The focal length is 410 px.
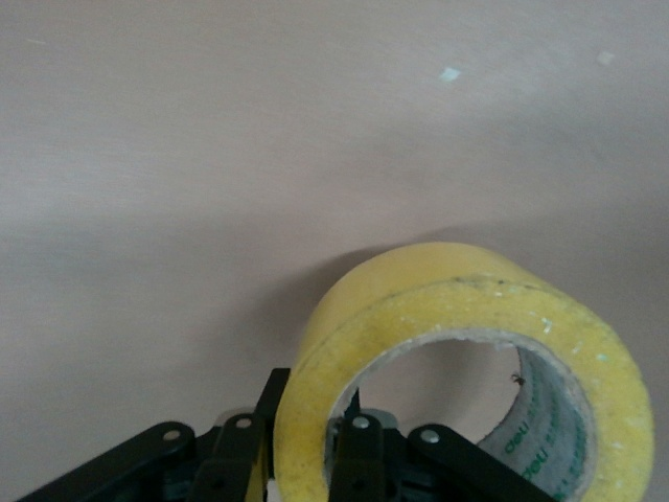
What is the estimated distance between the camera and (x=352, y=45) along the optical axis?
0.167m

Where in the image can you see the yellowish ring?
(459, 345)

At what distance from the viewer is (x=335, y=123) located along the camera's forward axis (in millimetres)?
173

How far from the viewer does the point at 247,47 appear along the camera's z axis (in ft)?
0.541

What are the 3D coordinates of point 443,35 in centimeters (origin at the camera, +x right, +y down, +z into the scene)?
(4.4, -9.2, 16.9)

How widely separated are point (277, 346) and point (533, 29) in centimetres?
18.0

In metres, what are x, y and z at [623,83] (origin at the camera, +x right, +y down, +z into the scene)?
(0.126, -0.076, 0.177)

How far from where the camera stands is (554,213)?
0.188 meters

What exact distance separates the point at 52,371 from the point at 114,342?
0.109 feet

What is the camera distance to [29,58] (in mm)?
161

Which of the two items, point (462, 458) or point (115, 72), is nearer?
point (462, 458)

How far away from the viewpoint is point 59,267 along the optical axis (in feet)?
0.587

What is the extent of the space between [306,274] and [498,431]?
10.9cm

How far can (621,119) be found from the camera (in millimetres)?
181

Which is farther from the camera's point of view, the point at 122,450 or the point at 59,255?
the point at 59,255

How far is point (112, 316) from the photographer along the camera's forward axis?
0.607ft

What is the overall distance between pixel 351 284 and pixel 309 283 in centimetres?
4.9

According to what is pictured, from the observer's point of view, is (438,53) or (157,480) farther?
(438,53)
